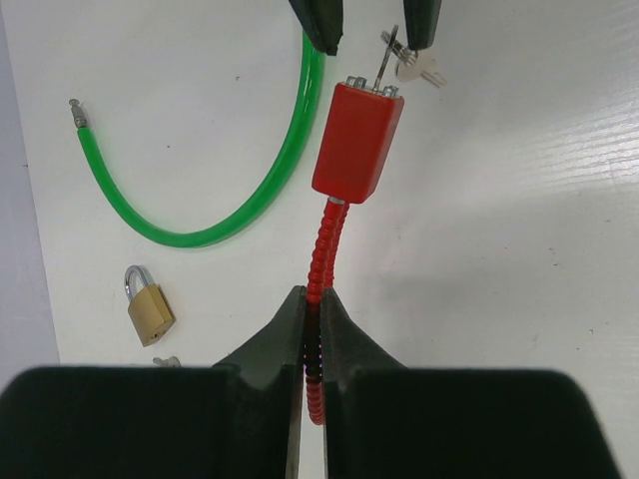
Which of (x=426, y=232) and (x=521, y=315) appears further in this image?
(x=426, y=232)

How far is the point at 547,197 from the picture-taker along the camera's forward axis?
16.9 centimetres

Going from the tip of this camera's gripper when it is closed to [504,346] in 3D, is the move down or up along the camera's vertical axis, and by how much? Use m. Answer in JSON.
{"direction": "down", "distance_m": 0.031}

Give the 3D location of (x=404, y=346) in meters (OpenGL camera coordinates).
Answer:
(0.046, -0.057, -0.217)

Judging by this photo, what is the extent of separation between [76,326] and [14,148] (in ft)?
0.82

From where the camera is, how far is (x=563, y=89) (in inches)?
6.36

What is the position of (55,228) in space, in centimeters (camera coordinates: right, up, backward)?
(-33.1, 2.1, -47.4)

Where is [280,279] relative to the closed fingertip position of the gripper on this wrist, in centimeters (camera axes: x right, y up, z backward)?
(-2.6, -0.5, -11.7)

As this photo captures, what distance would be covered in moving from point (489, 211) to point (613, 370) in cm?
8.5

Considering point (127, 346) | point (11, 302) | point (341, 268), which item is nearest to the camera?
point (341, 268)

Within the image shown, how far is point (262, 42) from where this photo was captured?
254 mm

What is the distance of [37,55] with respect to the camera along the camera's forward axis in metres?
0.45

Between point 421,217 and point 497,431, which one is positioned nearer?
point 497,431

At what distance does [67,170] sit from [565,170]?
485mm

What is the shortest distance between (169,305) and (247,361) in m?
0.30

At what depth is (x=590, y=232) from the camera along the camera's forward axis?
0.16 metres

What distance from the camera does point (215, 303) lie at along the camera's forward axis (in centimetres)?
31.0

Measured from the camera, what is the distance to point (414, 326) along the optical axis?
0.21 m

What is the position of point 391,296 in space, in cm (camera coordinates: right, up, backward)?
(3.9, -2.9, -21.8)

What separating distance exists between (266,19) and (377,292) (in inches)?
7.45

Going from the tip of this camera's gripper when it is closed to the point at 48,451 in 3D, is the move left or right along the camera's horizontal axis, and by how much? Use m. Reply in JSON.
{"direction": "left", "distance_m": 0.018}

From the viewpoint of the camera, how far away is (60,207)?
45.9cm

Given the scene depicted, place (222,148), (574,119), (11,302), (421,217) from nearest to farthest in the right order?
(574,119) < (421,217) < (222,148) < (11,302)

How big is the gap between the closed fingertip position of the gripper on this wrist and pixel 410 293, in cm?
8.1

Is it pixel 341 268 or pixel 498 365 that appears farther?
pixel 341 268

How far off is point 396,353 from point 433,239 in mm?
69

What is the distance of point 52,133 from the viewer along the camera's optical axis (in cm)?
45.1
